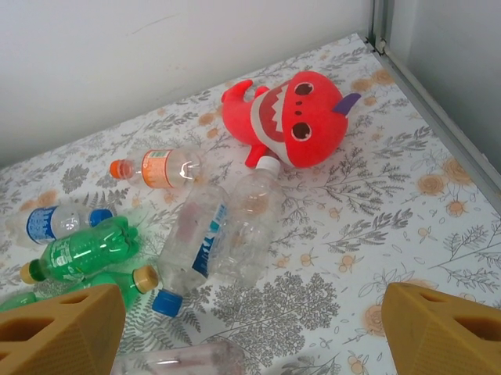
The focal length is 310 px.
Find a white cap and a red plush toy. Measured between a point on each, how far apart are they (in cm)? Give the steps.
White cap: at (268, 163), depth ≈ 39.9 cm
Red plush toy: at (296, 120), depth ≈ 37.1 cm
Difference across the image ≈ 5.9 cm
Depth difference = 39.9 - 37.1 = 2.8 cm
Distance = sqrt(difference across the image^2 + depth difference^2) = sqrt(5.9^2 + 2.8^2) = 6.5 cm
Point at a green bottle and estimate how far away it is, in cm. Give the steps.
Position in the image: (77, 255)
Opposite edges: (22, 279), (136, 231)
Apparent size = sqrt((136 - 22)^2 + (279 - 231)^2) = 124 px
Real size ≈ 16.1 cm
Depth = focal length * real size / apparent size = 310 * 16.1 / 124 = 40.2 cm
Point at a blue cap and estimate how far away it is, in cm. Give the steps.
Position in the image: (167, 302)
Opposite edges: (155, 299), (180, 307)
Apparent size = sqrt((180 - 155)^2 + (307 - 299)^2) = 26 px
Real size ≈ 3.0 cm
Depth = focal length * real size / apparent size = 310 * 3.0 / 26 = 35.8 cm
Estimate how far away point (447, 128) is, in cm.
42.9
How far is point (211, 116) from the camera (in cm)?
54.1
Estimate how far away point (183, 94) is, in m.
0.642
